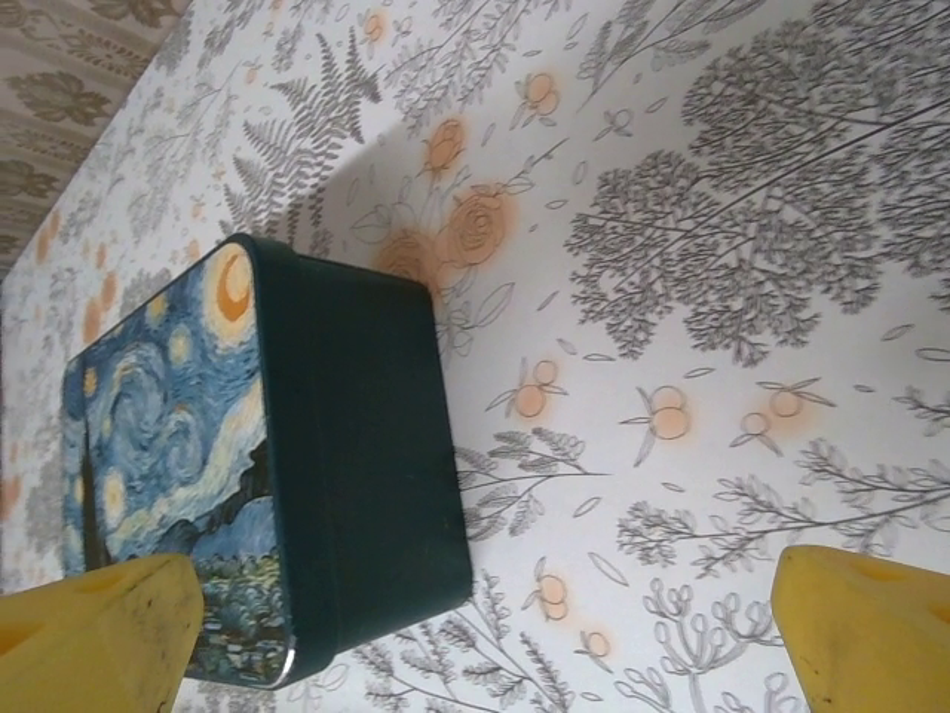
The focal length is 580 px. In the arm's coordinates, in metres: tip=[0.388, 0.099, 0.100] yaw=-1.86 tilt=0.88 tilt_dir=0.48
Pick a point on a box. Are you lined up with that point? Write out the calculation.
Box: pixel (297, 476)
Spot straight below the gripper: (685, 518)
Error right in the image ≈ -0.079 m
Error up in the image ≈ 0.014 m
Image right, in the arm's axes = (cos(yaw), sin(yaw)) = (cos(-1.86), sin(-1.86)) = (-0.285, -0.958)
Image up, in the arm's axes = (-sin(yaw), cos(yaw)) = (0.958, -0.285)
Move = error right × image right + error up × image up = -0.079 × (-0.285, -0.958) + 0.014 × (0.958, -0.285) = (0.036, 0.072) m
New position = tip + move = (0.388, 0.099) + (0.036, 0.072) = (0.424, 0.171) m
Length of the move = √(0.036² + 0.072²) = 0.080 m
Lined up (within 0.02 m)? 0.080 ≥ 0.02, so no
